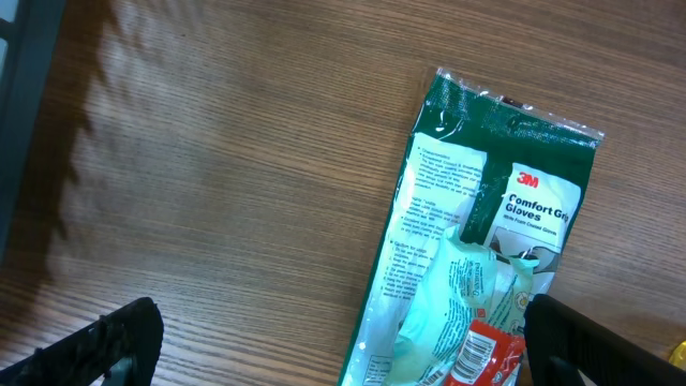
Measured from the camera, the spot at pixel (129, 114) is 23.9 centimeters away.
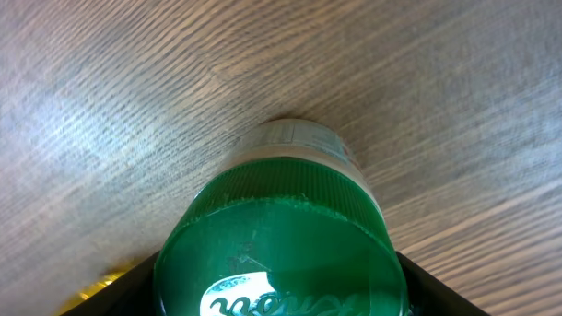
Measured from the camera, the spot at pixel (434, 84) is 13.4 centimeters away.
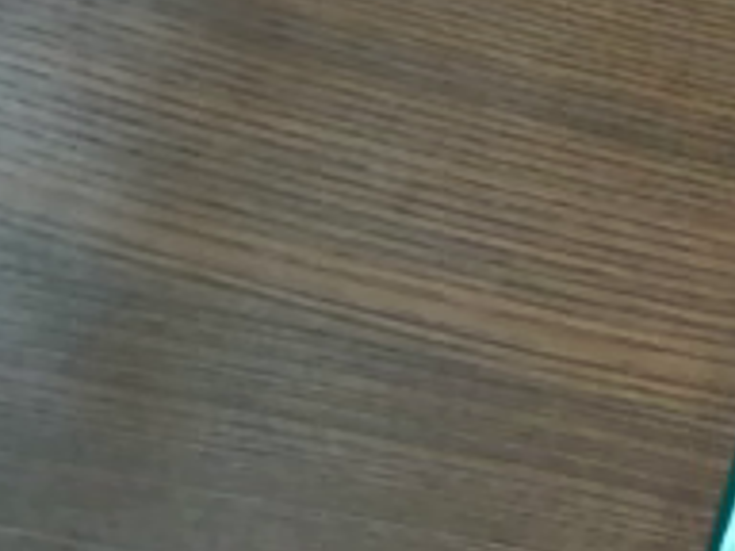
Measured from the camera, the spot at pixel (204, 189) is 25.5 centimeters away.
